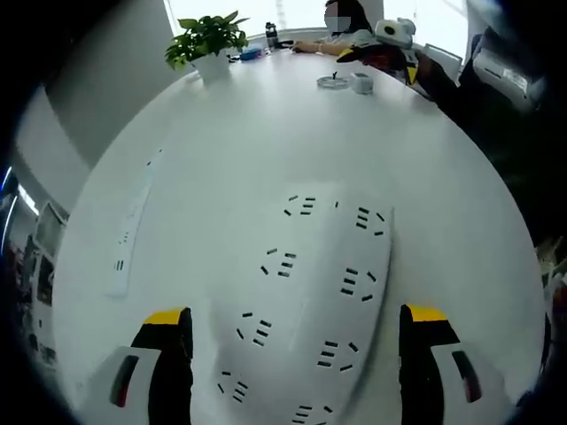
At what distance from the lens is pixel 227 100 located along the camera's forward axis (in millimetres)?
349

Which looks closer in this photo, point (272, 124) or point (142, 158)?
point (272, 124)

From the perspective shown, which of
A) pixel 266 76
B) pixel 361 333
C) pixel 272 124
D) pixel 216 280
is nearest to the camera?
pixel 361 333

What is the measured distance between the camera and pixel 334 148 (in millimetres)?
206

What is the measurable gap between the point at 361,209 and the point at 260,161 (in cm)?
13.5

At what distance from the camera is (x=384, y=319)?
0.112 m

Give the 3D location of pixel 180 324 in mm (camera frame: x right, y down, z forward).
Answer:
(-57, 52, 73)

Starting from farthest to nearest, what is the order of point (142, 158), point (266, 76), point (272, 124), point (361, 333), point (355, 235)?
point (266, 76) > point (142, 158) > point (272, 124) > point (355, 235) > point (361, 333)

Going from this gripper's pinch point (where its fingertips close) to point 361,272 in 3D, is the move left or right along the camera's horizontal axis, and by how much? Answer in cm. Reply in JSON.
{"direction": "right", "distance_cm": 4.5}

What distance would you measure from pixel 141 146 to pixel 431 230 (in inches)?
23.14

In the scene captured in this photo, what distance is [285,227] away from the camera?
5.11 inches

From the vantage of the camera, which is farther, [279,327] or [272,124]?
[272,124]

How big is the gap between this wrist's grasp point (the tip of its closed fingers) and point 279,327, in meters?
0.031

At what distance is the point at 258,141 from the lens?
23.3 cm

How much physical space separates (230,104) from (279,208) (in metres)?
0.329

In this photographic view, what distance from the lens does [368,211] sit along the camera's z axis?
12.5 centimetres

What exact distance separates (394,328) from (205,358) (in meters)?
0.149

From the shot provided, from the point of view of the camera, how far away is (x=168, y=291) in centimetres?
14.3

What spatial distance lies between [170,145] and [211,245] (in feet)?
0.864

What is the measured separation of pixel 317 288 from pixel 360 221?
5.3 centimetres

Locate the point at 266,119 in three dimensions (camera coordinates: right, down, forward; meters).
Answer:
(-0.040, -0.163, 0.262)

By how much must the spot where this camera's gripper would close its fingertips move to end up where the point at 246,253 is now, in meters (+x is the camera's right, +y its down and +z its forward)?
(-0.035, -0.025, 0.027)

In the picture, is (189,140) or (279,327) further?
(189,140)

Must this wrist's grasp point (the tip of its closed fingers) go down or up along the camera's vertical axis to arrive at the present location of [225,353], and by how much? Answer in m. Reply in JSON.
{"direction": "down", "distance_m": 0.033}

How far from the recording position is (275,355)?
0.285 ft

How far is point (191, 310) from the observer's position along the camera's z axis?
0.435 ft

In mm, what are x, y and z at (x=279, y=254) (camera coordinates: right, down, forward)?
(-8, 20, 120)
